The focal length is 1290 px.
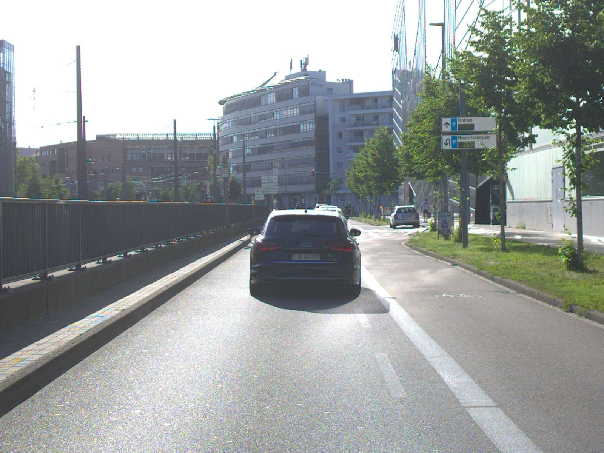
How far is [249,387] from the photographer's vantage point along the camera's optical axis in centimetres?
1093

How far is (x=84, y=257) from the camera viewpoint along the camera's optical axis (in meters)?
18.5

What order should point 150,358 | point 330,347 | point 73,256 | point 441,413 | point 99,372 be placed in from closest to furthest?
1. point 441,413
2. point 99,372
3. point 150,358
4. point 330,347
5. point 73,256

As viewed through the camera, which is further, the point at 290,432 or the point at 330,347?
the point at 330,347

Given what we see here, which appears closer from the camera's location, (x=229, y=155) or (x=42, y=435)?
(x=42, y=435)

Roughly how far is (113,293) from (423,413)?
1107cm

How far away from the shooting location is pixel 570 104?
2757 centimetres

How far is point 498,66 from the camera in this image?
36.8 meters

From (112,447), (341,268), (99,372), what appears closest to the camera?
(112,447)

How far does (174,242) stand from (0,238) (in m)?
16.1

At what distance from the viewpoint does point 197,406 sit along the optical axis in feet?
32.4

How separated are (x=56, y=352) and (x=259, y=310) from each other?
673cm

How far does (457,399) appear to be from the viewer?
33.7 ft

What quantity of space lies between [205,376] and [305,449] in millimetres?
3443

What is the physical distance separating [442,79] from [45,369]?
46.6m

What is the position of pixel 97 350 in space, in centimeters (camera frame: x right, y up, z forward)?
(-205, -123, 1297)

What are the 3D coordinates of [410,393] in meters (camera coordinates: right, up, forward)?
(0.88, -1.36, 10.54)

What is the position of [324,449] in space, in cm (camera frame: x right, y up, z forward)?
(14, -140, 817)

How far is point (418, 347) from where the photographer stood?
14.0 meters

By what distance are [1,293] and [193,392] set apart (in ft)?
13.4

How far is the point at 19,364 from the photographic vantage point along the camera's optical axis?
36.9ft

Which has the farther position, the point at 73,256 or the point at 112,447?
the point at 73,256

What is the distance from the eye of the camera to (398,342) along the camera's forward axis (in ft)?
47.6
